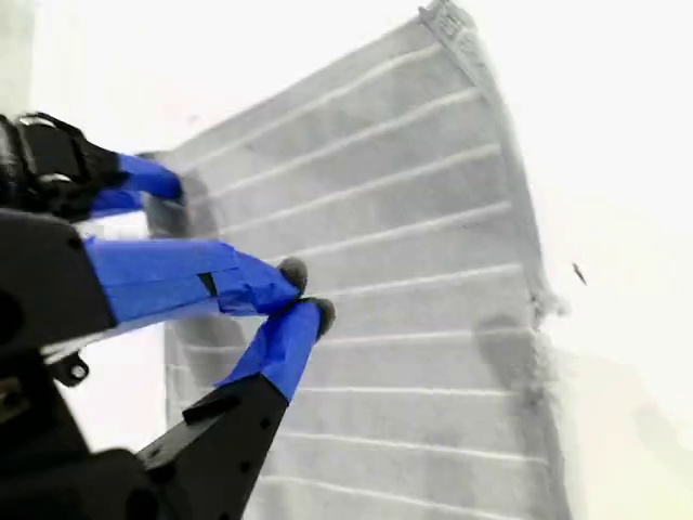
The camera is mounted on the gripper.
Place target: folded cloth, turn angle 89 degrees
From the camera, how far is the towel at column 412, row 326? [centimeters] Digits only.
23.1

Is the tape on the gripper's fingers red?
No, it's blue.

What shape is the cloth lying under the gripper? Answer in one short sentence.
The cloth is roughly rectangular and lies mostly flat.

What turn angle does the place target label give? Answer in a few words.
89 degrees

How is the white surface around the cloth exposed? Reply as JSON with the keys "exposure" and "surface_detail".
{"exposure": "very bright, overexposed", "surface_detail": "mostly washed out"}

